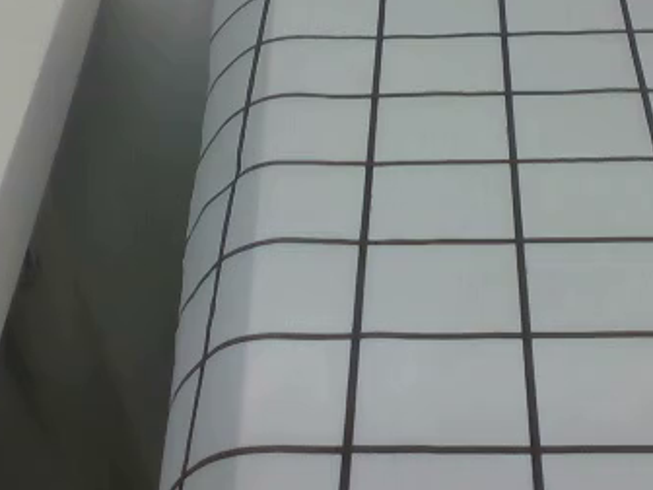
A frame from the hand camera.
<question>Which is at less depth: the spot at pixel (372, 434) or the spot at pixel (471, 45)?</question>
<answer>the spot at pixel (372, 434)</answer>
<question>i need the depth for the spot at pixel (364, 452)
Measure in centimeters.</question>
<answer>30.5 centimetres</answer>
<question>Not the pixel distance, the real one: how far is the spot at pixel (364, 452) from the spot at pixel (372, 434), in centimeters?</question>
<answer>0.6 centimetres</answer>
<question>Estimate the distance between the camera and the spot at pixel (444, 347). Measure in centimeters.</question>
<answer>32.9 centimetres</answer>
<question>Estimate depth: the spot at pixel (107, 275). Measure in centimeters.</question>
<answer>71.3 centimetres</answer>
